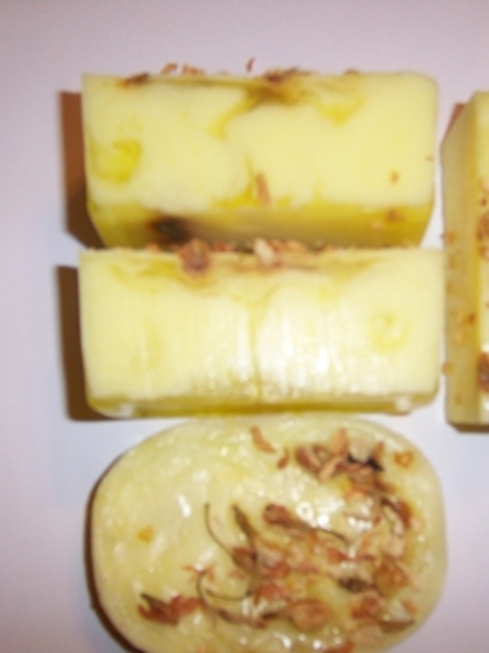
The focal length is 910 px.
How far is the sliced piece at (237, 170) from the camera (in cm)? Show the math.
Edge pixels: (85, 158), (434, 158)
True size ~ 8.9 cm
Apparent size = 434 - 85 = 349 px
Distance from the camera = focal length * true size / apparent size = 910 * 8.9 / 349 = 23.2 cm
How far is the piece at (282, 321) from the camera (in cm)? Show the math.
Edge pixels: (80, 333), (444, 326)
True size ~ 9.0 cm
Apparent size = sqrt((444 - 80)**2 + (333 - 326)**2) = 364 px
Distance from the camera = focal length * true size / apparent size = 910 * 9.0 / 364 = 22.5 cm
